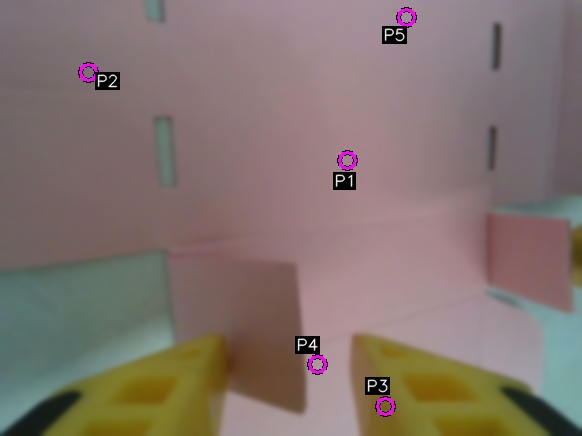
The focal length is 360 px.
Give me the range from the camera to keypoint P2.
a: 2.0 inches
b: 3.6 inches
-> b
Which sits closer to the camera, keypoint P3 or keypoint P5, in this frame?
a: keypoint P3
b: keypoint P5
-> a
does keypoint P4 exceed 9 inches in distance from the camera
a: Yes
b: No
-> b
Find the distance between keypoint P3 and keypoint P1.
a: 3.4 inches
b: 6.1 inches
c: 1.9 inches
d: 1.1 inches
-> a
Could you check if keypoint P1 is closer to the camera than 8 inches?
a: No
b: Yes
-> b
